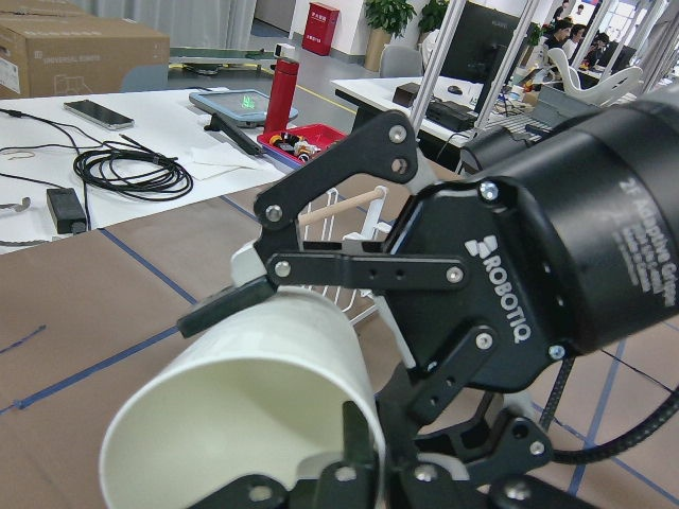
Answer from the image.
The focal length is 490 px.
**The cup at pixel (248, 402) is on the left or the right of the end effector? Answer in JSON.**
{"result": "left"}

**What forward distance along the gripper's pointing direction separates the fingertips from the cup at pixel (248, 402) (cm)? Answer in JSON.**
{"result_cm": 4.3}

